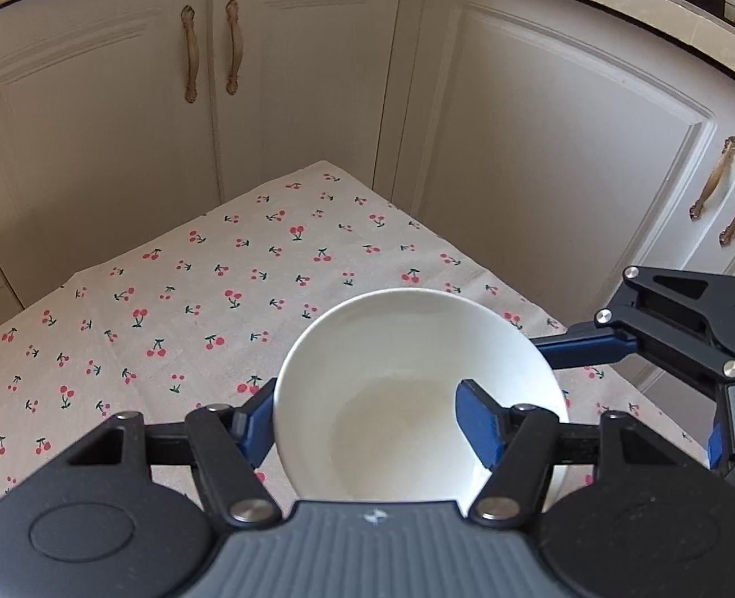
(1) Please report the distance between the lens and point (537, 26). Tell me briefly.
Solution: 490 mm from the camera.
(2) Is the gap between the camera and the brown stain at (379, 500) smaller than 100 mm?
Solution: This image doesn't seem to have a brown stain in it.
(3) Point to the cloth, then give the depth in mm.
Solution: (184, 304), 292 mm
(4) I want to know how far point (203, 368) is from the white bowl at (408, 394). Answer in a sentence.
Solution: My estimate is 153 mm.
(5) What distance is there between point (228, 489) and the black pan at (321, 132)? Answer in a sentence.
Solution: I can't find the black pan in this picture.
